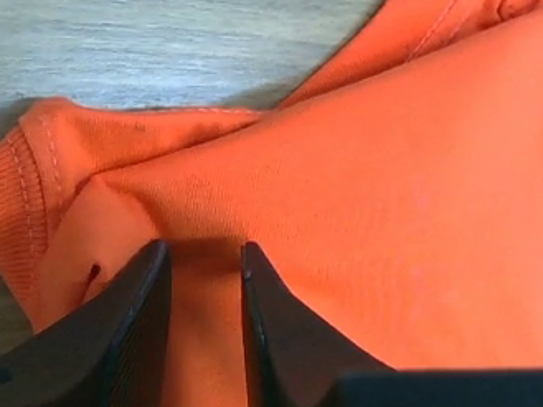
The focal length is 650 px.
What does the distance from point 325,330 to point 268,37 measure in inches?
3.99

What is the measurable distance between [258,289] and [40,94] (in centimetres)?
6.6

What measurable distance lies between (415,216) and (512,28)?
76mm

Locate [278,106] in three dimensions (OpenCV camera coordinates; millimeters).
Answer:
(2, -27, 179)

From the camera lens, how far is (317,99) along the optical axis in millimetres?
168

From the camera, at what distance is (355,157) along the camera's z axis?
0.541 feet

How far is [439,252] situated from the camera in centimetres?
18.6

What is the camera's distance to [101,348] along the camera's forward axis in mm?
88

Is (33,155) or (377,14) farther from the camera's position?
(377,14)

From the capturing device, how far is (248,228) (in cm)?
14.7

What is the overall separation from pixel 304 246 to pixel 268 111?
0.139 feet

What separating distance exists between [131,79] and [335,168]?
0.05 meters

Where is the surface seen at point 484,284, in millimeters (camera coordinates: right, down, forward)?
(64, 24, 201)

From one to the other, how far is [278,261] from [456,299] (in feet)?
0.23

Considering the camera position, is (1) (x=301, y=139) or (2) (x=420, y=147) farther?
(2) (x=420, y=147)

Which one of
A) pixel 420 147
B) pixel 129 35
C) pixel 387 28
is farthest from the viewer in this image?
pixel 387 28

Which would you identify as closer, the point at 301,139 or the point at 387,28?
the point at 301,139

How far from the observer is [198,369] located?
0.471ft

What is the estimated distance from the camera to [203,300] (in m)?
0.14

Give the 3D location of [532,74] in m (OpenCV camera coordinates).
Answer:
(0.081, -0.040, 0.205)

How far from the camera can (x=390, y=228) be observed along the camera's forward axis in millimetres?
173

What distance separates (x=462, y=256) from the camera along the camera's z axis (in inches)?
7.59

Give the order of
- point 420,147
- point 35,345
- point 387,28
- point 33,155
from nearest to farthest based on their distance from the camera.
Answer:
point 35,345, point 33,155, point 420,147, point 387,28
